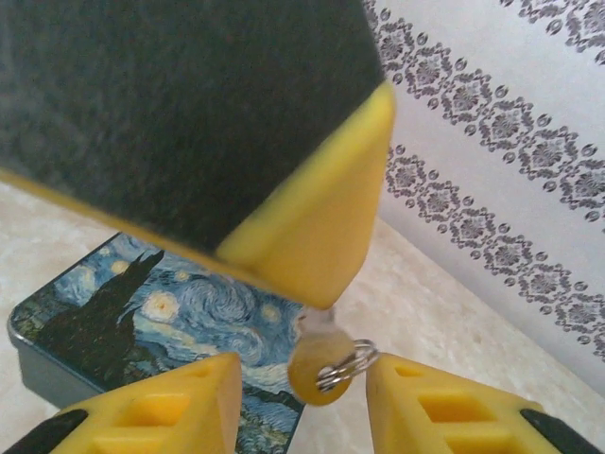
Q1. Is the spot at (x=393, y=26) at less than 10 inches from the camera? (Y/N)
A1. N.

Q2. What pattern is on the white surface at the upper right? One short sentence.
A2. It has rows of dark, ornate floral motifs.

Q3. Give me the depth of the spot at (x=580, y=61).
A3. Approx. 15.7 inches.

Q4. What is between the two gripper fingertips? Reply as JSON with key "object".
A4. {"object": "key with a ring"}

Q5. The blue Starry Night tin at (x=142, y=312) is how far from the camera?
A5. Approx. 9.2 inches.

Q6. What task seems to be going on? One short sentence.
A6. The gripper seems to be picking up or placing a key with a ring beside a tin.

